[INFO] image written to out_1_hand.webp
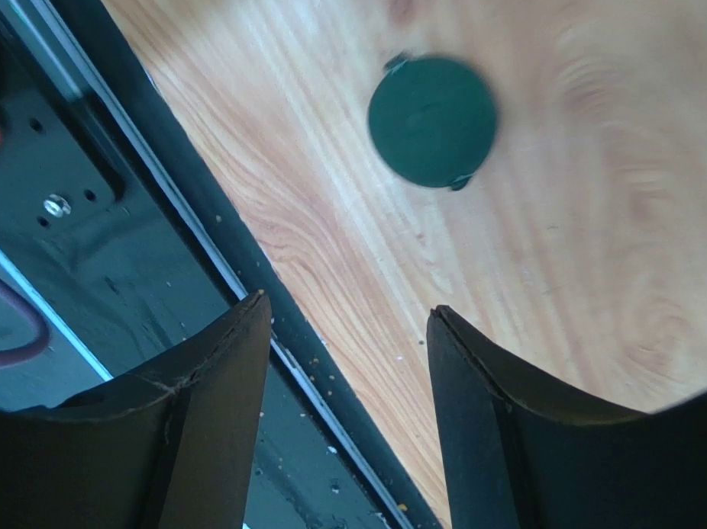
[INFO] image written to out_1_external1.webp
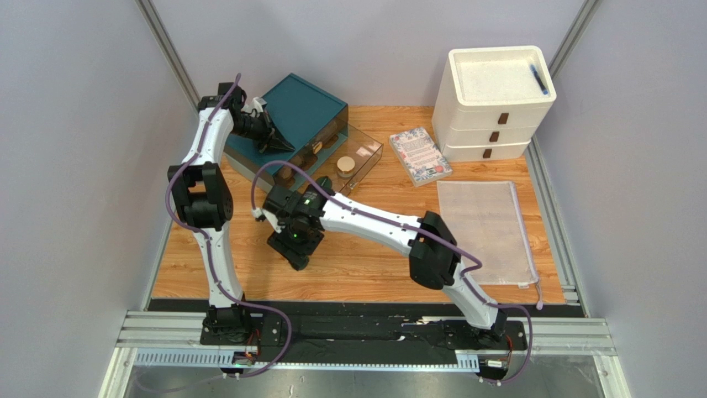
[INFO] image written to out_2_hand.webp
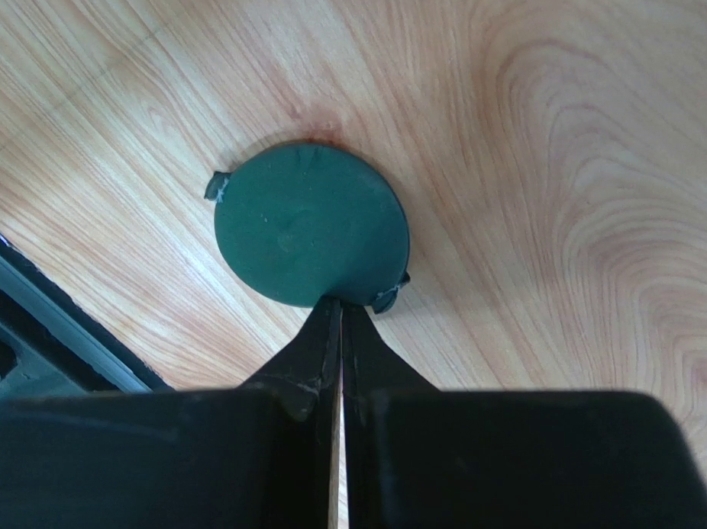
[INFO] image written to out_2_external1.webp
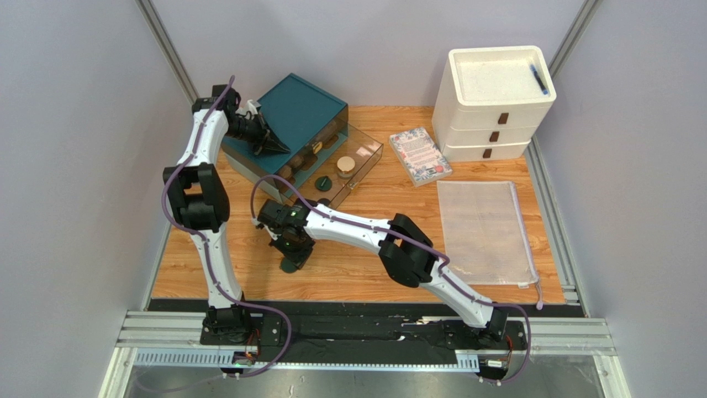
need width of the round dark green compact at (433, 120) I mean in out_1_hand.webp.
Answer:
5.2 centimeters.
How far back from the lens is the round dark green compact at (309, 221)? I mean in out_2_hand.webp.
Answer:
12.9 centimeters.
